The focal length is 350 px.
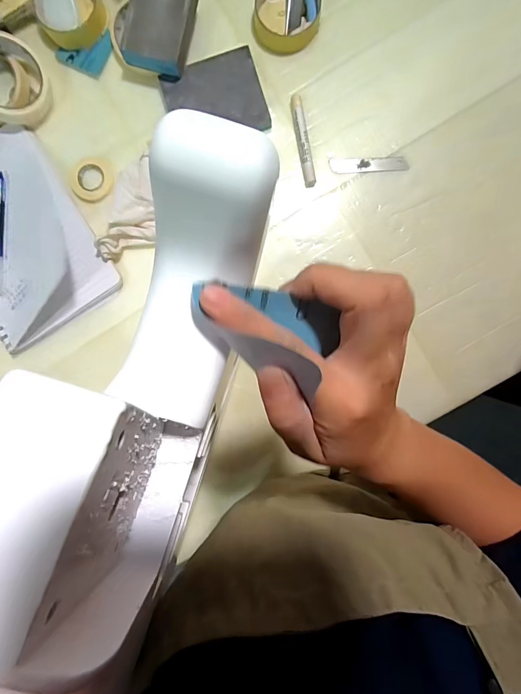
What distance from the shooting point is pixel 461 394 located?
0.462 metres

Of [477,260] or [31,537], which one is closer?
[31,537]

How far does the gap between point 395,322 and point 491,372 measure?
1.263 feet

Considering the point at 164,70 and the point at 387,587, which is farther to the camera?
the point at 164,70

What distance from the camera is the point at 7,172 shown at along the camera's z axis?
0.444 m

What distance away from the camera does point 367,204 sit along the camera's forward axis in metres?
0.456

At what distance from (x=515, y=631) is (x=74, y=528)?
0.195 m

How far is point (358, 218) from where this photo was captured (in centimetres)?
45.7

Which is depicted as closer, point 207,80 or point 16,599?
point 16,599

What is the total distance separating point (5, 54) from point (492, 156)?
0.616 meters

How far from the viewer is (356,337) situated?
151 millimetres

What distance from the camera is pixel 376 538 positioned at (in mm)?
200

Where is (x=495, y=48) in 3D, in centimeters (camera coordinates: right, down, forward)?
(30.5, -38.9, 45.6)

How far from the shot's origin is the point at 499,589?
173 millimetres

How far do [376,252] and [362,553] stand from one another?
369mm

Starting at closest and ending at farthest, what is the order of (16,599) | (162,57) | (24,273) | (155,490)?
(16,599)
(155,490)
(162,57)
(24,273)

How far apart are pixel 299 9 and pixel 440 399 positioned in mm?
518

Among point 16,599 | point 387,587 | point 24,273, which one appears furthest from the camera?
point 24,273

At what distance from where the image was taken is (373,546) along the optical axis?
0.193 m

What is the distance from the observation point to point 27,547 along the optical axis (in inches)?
2.72

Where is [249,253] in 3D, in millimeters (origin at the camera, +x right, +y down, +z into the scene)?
(-5, -38, 144)

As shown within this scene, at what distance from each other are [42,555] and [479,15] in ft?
2.270

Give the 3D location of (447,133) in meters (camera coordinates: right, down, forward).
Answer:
(0.242, -0.276, 0.454)
